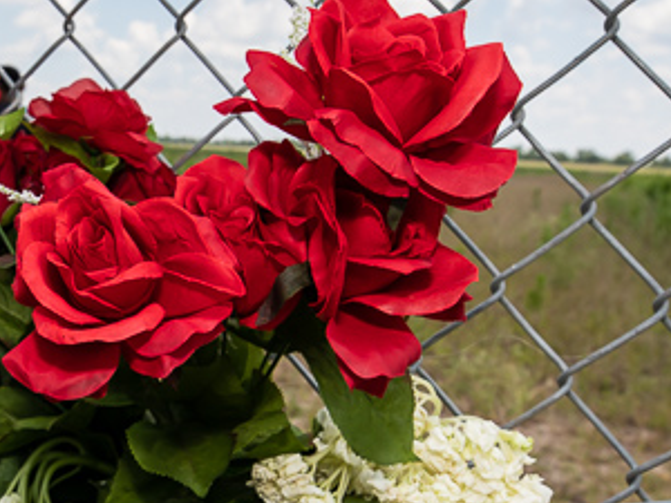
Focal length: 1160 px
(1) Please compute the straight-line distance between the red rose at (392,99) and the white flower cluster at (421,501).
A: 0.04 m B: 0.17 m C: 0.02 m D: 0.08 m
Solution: B
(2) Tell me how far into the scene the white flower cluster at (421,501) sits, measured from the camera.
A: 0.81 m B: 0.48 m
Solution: B
